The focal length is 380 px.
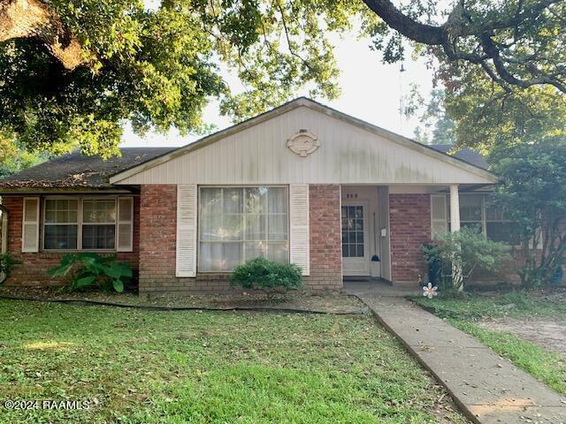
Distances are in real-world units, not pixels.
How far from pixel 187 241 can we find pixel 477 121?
10230 millimetres

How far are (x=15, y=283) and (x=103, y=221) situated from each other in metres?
2.89

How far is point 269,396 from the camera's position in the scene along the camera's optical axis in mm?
3604

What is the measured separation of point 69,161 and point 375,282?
438 inches

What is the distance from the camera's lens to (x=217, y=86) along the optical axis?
1132 cm

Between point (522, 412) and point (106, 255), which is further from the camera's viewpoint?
point (106, 255)

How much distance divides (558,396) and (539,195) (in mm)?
6569

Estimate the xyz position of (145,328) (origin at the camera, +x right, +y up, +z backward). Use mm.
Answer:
(-2284, -1931, -6297)

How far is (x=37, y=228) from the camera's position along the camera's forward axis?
10836mm

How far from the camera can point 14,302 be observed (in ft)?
27.7

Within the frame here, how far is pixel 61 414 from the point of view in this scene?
3.12 m

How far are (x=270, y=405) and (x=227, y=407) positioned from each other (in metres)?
0.38

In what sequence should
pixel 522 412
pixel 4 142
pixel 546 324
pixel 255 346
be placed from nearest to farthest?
pixel 522 412 → pixel 255 346 → pixel 546 324 → pixel 4 142

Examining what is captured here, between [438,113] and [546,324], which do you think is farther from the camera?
[438,113]

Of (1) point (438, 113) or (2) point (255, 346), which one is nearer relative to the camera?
(2) point (255, 346)

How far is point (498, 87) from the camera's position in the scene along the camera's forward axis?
13.0m

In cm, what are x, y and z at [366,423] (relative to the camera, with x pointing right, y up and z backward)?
(68, -173, -310)

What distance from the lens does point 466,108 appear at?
13.2 metres

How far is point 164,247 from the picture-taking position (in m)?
9.26

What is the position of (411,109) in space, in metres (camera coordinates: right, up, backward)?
(15.84, 12.58, -46.69)

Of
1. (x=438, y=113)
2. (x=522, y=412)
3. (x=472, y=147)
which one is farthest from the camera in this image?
(x=438, y=113)

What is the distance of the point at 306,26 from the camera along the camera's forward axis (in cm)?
1282

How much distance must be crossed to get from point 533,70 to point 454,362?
28.6 ft
